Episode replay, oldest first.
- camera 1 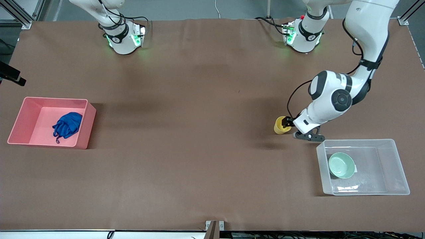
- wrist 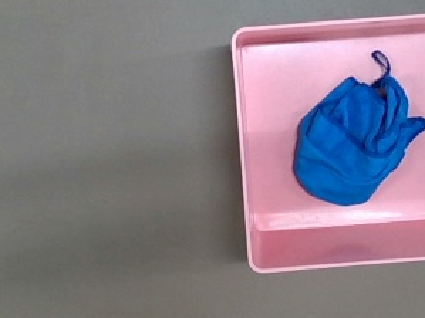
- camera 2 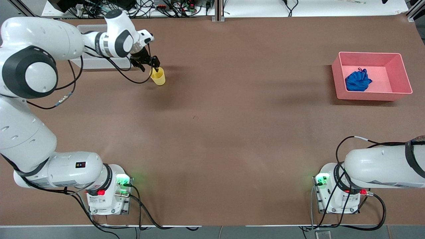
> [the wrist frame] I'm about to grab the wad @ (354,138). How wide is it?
153 mm
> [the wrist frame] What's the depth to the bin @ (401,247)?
574 mm
